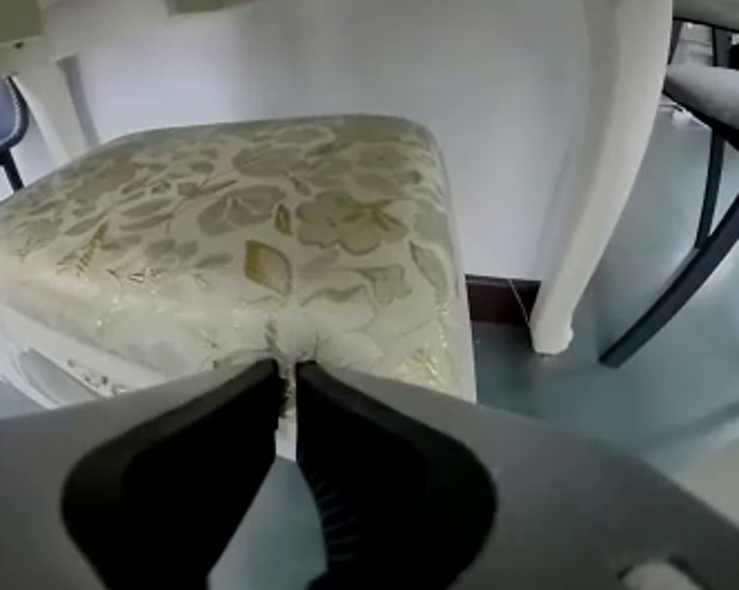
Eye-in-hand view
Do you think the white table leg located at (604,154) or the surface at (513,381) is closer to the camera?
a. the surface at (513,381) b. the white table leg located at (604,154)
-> b. the white table leg located at (604,154)
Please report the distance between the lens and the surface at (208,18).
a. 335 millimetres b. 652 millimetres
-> a. 335 millimetres
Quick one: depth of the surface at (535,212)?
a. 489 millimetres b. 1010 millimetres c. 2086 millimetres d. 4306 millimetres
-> a. 489 millimetres
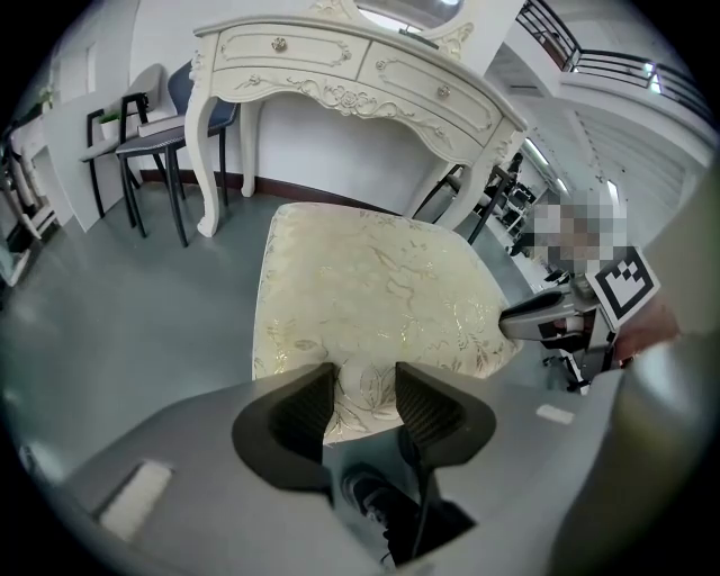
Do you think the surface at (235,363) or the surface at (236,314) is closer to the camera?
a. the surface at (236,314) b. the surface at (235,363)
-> b. the surface at (235,363)
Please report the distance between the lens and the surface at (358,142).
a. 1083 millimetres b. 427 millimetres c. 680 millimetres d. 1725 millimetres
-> c. 680 millimetres
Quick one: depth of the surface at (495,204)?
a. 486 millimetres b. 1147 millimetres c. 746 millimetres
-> c. 746 millimetres
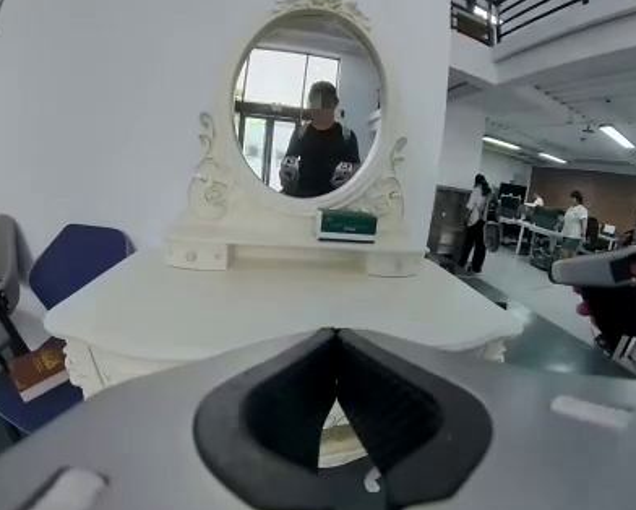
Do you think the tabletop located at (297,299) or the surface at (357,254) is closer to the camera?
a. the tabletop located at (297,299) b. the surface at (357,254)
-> a. the tabletop located at (297,299)
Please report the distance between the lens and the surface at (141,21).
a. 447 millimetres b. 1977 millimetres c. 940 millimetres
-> a. 447 millimetres
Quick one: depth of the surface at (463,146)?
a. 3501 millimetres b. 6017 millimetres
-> a. 3501 millimetres
